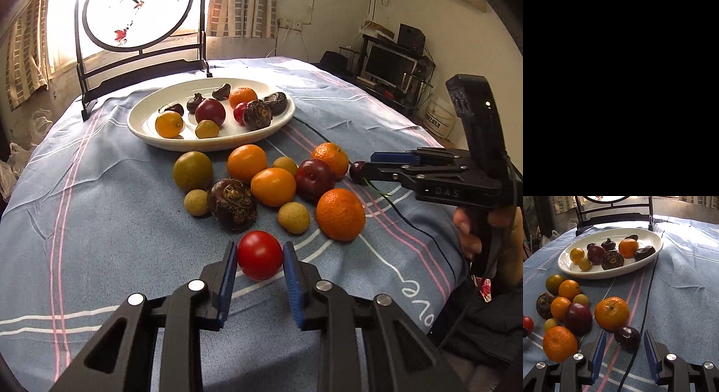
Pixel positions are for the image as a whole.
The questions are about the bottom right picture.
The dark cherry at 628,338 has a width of 0.9 in.
